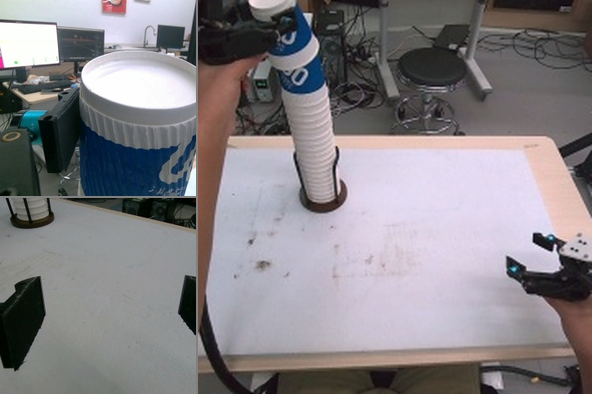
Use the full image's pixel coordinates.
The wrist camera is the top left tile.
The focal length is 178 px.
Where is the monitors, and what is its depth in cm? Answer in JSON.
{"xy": [11, 43], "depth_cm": 132.6}
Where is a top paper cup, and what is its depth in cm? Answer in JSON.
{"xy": [141, 122], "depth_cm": 6.8}
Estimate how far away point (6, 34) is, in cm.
129.1
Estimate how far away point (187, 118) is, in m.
0.071
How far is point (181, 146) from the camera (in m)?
0.075
